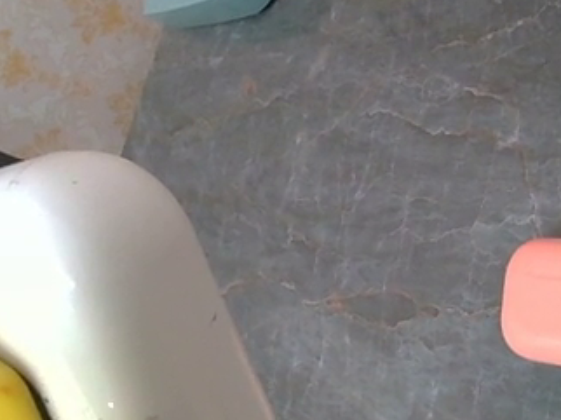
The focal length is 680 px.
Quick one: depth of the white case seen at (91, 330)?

It's roughly 3.4in from the lens.

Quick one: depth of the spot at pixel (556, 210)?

It's roughly 9.8in from the lens.

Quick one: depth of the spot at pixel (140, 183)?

It's roughly 3.6in from the lens.

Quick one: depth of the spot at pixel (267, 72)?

It's roughly 17.7in from the lens.

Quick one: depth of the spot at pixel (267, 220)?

It's roughly 16.3in from the lens.

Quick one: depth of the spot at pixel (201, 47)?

It's roughly 21.0in from the lens.

